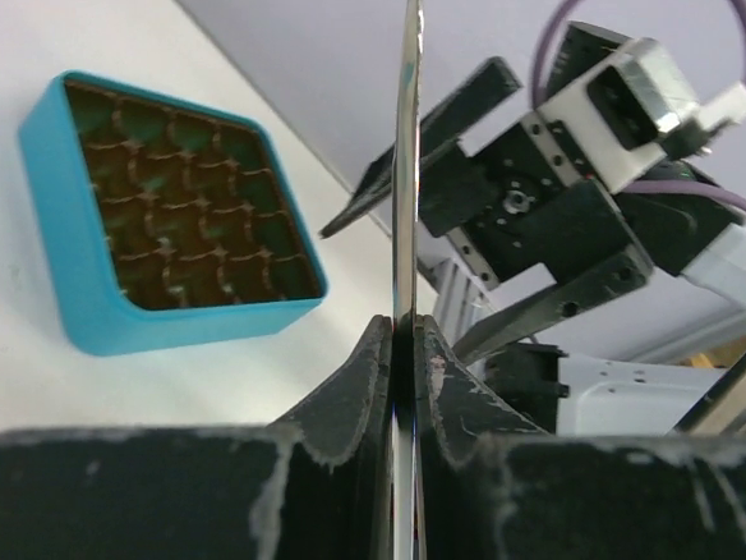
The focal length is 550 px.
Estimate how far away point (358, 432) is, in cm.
7.4
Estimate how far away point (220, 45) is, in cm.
70.5
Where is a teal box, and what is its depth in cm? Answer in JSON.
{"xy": [185, 266], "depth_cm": 37.7}
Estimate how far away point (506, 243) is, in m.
0.311
